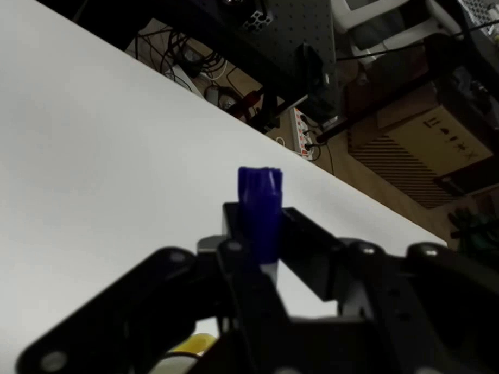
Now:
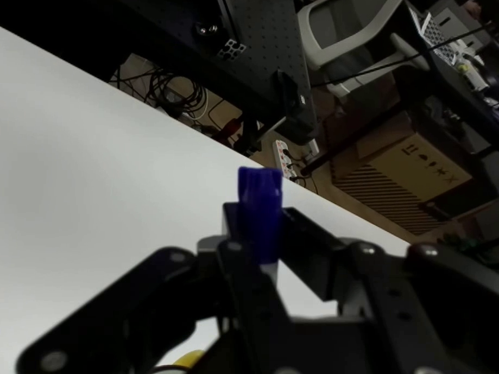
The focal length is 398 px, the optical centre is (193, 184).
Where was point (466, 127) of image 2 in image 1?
[493, 101]
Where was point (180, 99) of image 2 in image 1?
[199, 58]
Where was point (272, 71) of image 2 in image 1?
[298, 45]
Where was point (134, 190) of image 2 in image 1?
[150, 168]
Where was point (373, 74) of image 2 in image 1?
[403, 41]
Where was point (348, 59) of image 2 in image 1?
[378, 23]
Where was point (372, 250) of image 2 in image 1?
on the gripper
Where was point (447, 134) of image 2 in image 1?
[472, 108]
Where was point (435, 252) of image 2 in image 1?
on the gripper
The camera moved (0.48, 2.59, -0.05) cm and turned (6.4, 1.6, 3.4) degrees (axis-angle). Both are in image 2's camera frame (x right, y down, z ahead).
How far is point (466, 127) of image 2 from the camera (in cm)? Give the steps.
In image 1: (493, 101)
Lens distortion: small
Without the rotation = (493, 101) rotated by (-6.4, -1.6, -3.4) degrees = (467, 131)
Shift in y = 131 - 127 = 4 px, too small to triangulate
Depth ≈ 251.4 cm
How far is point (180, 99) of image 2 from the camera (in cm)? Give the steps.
In image 1: (199, 58)
Lens distortion: small
Without the rotation = (199, 58) rotated by (-6.4, -1.6, -3.4) degrees = (182, 106)
Shift in y = 106 - 99 = 7 px, too small to triangulate
Depth ≈ 169.1 cm
